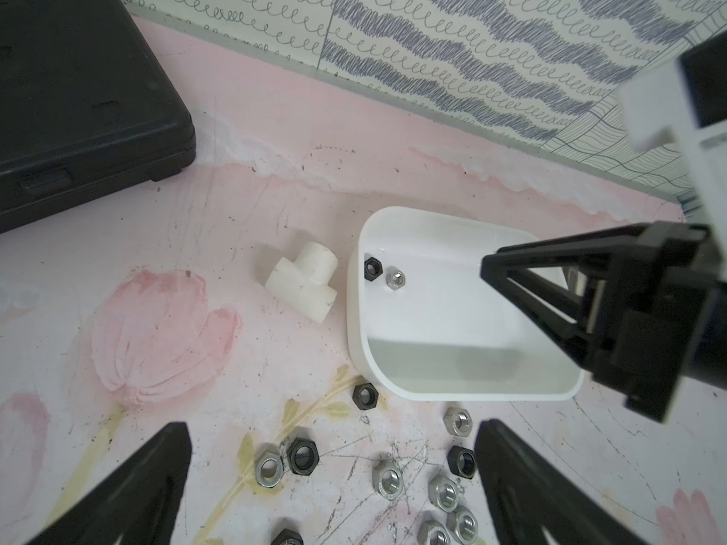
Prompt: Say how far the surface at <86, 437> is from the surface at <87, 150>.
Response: Around 20.1 cm

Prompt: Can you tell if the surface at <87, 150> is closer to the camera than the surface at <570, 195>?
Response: Yes

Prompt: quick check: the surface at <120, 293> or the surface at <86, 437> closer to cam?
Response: The surface at <86, 437>

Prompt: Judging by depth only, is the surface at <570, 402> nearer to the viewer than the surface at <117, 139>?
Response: No

